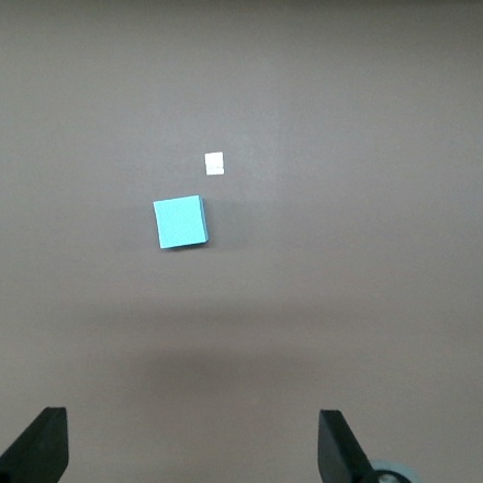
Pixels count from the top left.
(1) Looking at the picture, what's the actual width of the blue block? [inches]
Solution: 2.4 inches.
